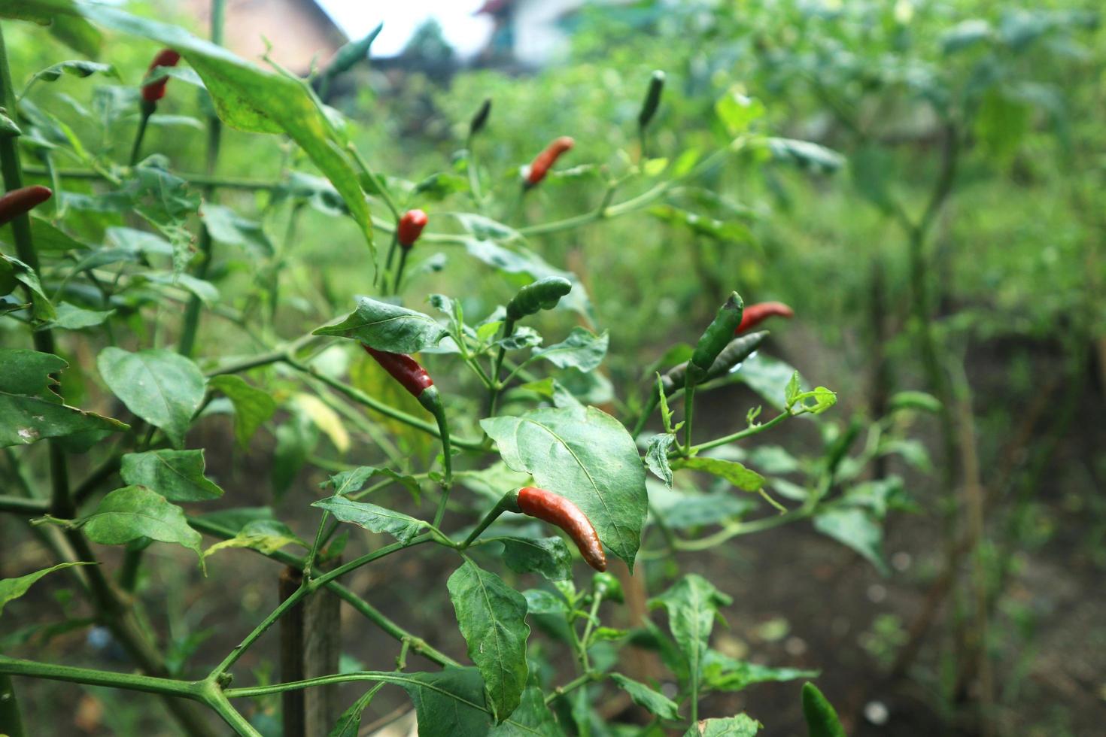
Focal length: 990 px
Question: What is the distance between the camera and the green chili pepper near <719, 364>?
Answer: ~13.9 in

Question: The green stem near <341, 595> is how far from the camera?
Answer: ~14.4 in

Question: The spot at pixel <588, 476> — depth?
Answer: ~12.0 in

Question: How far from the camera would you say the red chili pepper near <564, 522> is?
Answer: ~12.3 in

